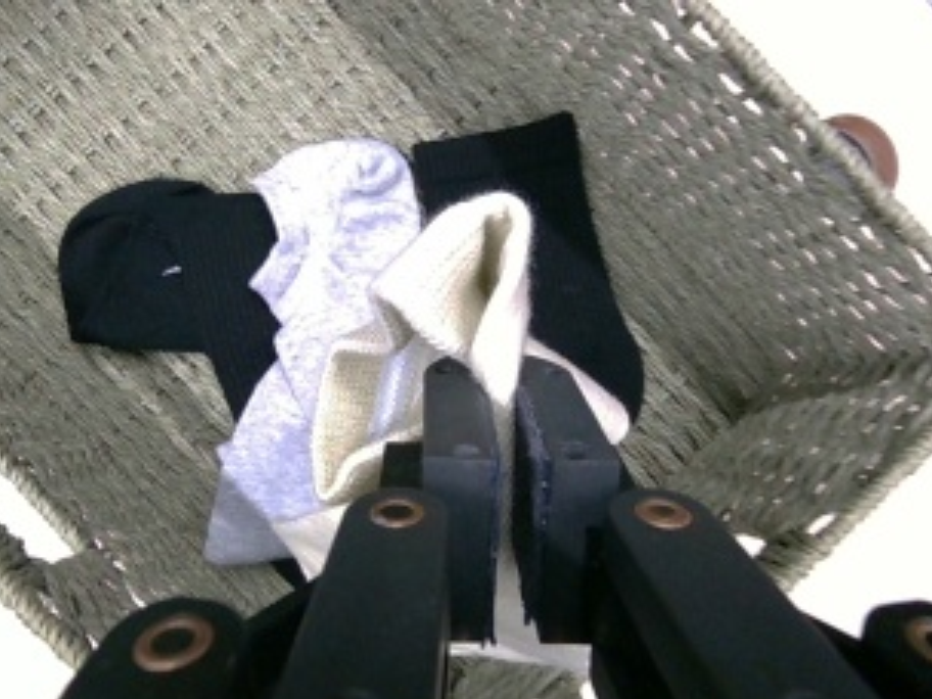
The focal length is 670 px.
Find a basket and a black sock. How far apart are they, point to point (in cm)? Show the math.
Basket: at (829, 344), depth ≈ 26.1 cm
Black sock: at (167, 243), depth ≈ 28.3 cm
Gap across the image ≈ 27.3 cm
Depth gap = 28.3 − 26.1 = 2.2 cm
Total distance = √(gap across the image² + depth gap²) = √(27.3² + 2.2²) = 27.4 cm
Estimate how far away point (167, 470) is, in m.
0.294
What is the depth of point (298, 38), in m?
0.302
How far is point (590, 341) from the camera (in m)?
0.297
